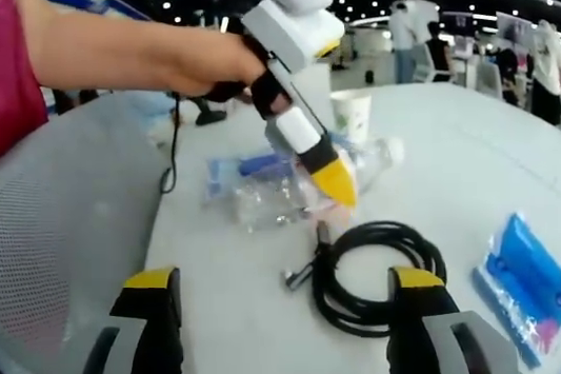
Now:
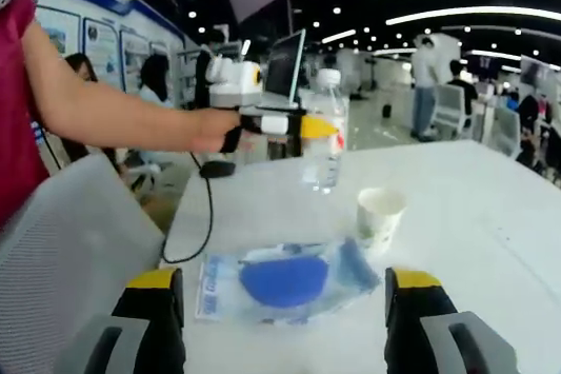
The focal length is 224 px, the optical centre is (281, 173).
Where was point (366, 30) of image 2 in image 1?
[342, 0]
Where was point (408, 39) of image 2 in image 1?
[385, 7]
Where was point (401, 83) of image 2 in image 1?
[382, 50]
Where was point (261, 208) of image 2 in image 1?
[253, 132]
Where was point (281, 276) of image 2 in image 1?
[274, 161]
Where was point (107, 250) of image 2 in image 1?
[122, 159]
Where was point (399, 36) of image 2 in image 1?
[375, 4]
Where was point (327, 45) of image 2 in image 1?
hidden
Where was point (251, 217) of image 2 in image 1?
[244, 138]
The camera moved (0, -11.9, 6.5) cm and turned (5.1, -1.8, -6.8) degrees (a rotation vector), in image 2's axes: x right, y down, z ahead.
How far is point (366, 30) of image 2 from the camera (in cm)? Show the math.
In image 1: (342, 0)
Lens distortion: too large to triangulate
Estimated depth ≈ 422.9 cm
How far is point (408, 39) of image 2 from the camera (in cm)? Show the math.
In image 1: (385, 7)
Lens distortion: too large to triangulate
Estimated depth ≈ 390.8 cm
